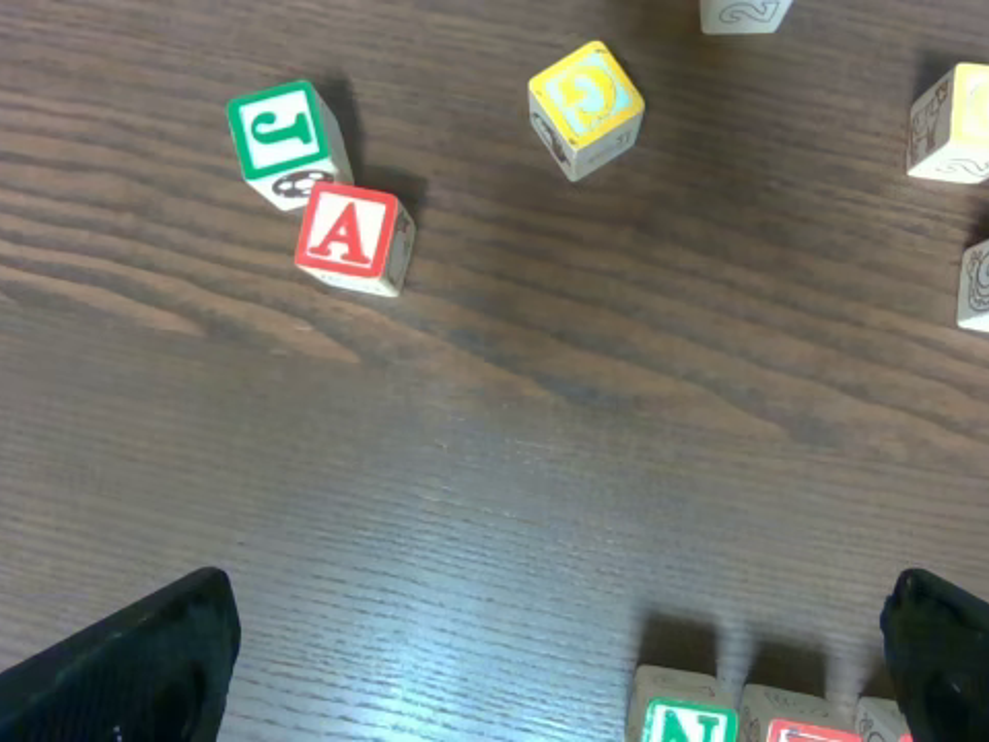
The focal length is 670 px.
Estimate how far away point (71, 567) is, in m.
0.245
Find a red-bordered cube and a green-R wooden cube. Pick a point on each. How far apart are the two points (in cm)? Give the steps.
Red-bordered cube: at (355, 240), depth ≈ 22.2 cm
Green-R wooden cube: at (287, 135), depth ≈ 22.6 cm
Difference across the image ≈ 4.4 cm
Depth difference = 22.6 − 22.2 = 0.4 cm
Straight-line distance = √(difference across the image² + depth difference²) = √(4.4² + 0.4²) = 4.4 cm
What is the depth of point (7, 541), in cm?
24.6
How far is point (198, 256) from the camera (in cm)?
25.4
